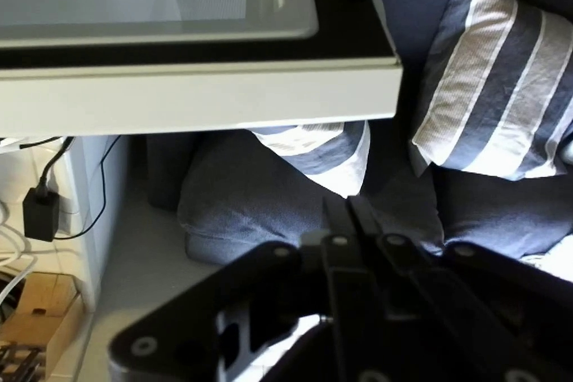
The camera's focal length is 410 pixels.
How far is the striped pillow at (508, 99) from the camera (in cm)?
95.7
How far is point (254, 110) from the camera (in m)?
0.205
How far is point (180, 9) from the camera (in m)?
0.235
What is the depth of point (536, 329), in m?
0.103
